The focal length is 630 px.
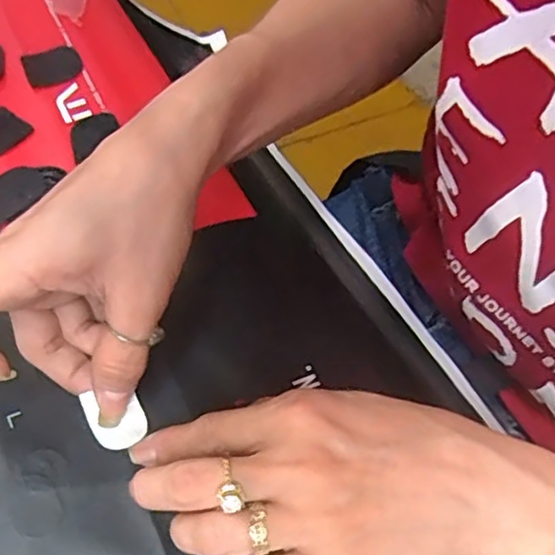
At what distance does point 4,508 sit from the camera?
235 mm

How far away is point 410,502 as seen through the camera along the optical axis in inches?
8.65

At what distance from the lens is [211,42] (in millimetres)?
531

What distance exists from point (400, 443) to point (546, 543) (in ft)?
0.20

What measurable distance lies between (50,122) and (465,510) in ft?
0.94

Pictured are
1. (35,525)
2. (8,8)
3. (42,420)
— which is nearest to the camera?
(35,525)

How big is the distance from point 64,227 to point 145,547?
130mm

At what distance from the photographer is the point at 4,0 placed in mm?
405

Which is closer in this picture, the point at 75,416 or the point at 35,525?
the point at 35,525

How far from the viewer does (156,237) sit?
0.23m

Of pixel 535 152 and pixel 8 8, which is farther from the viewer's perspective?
pixel 8 8

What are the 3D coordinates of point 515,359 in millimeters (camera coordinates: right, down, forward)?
(114, 43, 330)

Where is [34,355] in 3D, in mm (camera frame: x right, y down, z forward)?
(-105, 33, 258)

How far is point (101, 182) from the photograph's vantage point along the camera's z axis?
0.23m

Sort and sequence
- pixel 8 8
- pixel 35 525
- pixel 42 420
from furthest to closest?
1. pixel 8 8
2. pixel 42 420
3. pixel 35 525

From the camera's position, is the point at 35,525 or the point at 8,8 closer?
the point at 35,525

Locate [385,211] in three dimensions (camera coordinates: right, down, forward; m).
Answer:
(0.070, -0.042, 0.457)

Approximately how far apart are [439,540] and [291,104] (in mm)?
198

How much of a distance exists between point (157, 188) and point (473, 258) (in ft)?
0.53

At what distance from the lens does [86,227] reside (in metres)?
0.23

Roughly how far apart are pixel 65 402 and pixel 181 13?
159.4 centimetres

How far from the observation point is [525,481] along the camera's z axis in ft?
0.76

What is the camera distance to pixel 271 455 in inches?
8.49
